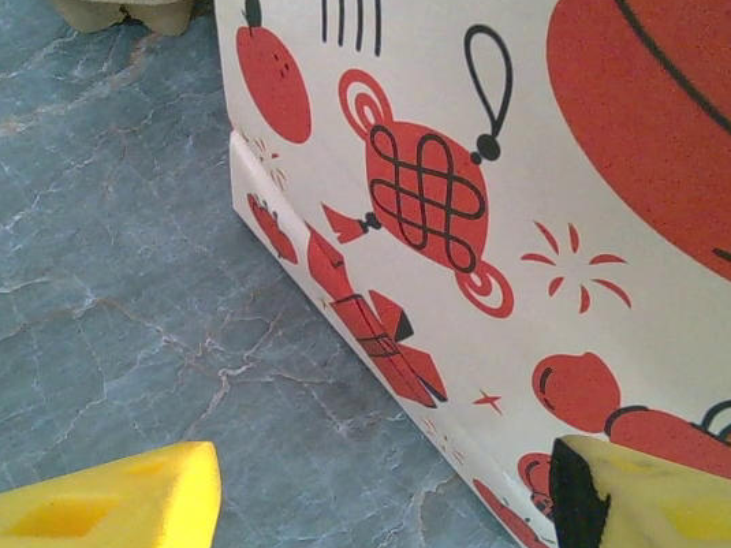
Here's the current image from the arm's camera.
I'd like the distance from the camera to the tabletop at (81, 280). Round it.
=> 23cm
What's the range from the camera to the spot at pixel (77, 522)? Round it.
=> 7cm
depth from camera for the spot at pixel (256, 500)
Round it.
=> 21cm
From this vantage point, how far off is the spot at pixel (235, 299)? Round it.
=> 24cm
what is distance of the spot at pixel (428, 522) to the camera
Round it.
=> 21cm
